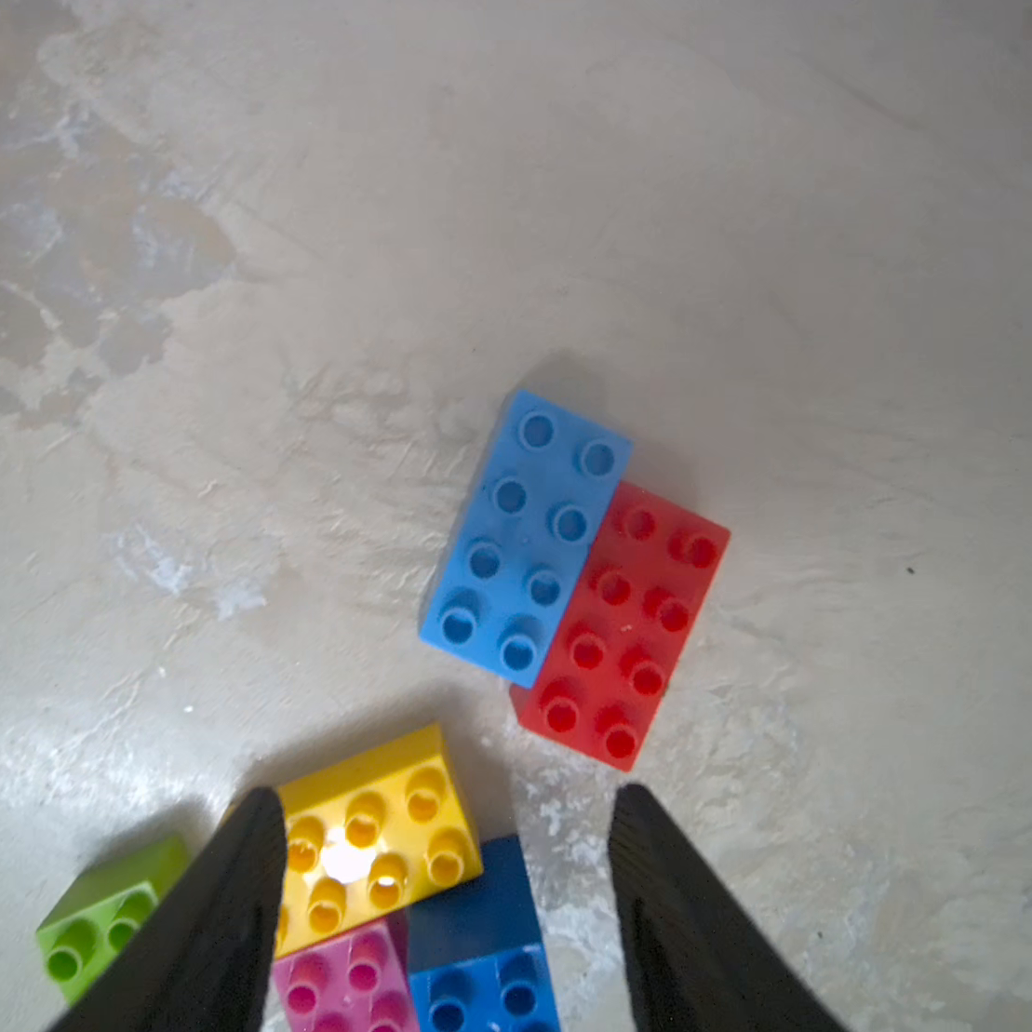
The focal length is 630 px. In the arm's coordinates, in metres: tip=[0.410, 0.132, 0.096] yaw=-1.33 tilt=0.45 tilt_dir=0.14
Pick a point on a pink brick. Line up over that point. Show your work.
Pink brick: pixel (341, 981)
Spot straight below the gripper: (436, 663)
Error right in the image: about -0.025 m
Error up in the image: about -0.071 m
Image right, in the arm's axes = (cos(yaw), sin(yaw)) = (cos(-1.33), sin(-1.33)) = (0.238, -0.971)
Image up, in the arm's axes = (-sin(yaw), cos(yaw)) = (0.971, 0.238)
Move = error right * image right + error up * image up = -0.025 * (0.238, -0.971) + (-0.071) * (0.971, 0.238) = (-0.075, 0.007) m
Goal = tip + move = (0.410, 0.132) + (-0.075, 0.007) = (0.335, 0.139) m
Distance to move = sqrt((-0.075)^2 + 0.007^2) = 0.075 m
Lined up already (within 0.02 m)? 0.075 >= 0.02, so no
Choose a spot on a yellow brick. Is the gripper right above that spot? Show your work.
Yellow brick: pixel (379, 825)
Spot straight below the gripper: (436, 663)
Error right in the image: about -0.015 m
Error up in the image: about -0.031 m
Image right, in the arm's axes = (cos(yaw), sin(yaw)) = (cos(-1.33), sin(-1.33)) = (0.238, -0.971)
Image up, in the arm's axes = (-sin(yaw), cos(yaw)) = (0.971, 0.238)
Move = error right * image right + error up * image up = -0.015 * (0.238, -0.971) + (-0.031) * (0.971, 0.238) = (-0.034, 0.007) m
Goal = tip + move = (0.410, 0.132) + (-0.034, 0.007) = (0.376, 0.139) m
Distance to move = sqrt((-0.034)^2 + 0.007^2) = 0.035 m
Lined up (within 0.02 m)? 0.035 >= 0.02, so no
